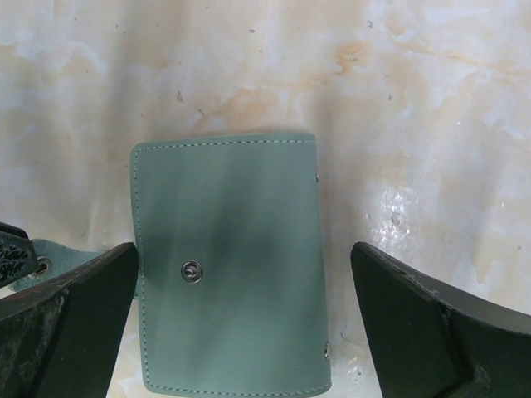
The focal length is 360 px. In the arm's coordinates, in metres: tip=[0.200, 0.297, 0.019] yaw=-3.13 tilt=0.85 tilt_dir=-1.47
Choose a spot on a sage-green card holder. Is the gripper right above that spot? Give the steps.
Sage-green card holder: pixel (232, 308)
Where the gripper would land: (244, 250)
Error right in the image: about -0.005 m
Error up in the image: about -0.024 m
Image right, in the arm's axes = (cos(yaw), sin(yaw)) = (cos(-3.13), sin(-3.13)) = (-1.000, -0.012)
Image up, in the arm's axes = (-sin(yaw), cos(yaw)) = (0.012, -1.000)
Move = error right * image right + error up * image up = -0.005 * (-1.000, -0.012) + (-0.024) * (0.012, -1.000) = (0.005, 0.024) m
New position = tip + move = (0.200, 0.297) + (0.005, 0.024) = (0.205, 0.321) m
Length of the move = sqrt(0.005^2 + 0.024^2) = 0.025 m
Lined up (within 0.02 m)? 0.025 >= 0.02, so no
